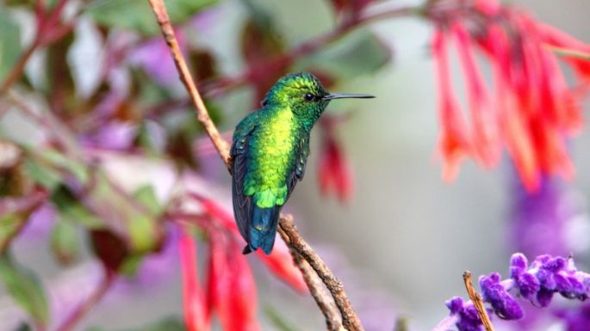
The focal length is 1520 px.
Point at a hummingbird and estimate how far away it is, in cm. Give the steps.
Location: (273, 155)
Endpoints: (242, 251), (304, 72)
Size in pixels = sqrt((304 - 242)^2 + (251 - 72)^2) = 189 px
True size ≈ 6.8 cm
Distance = focal length * true size / size in pixels = 1520 * 6.8 / 189 = 54.7 cm
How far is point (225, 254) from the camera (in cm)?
76.5
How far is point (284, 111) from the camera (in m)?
0.554
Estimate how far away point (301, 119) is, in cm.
54.4
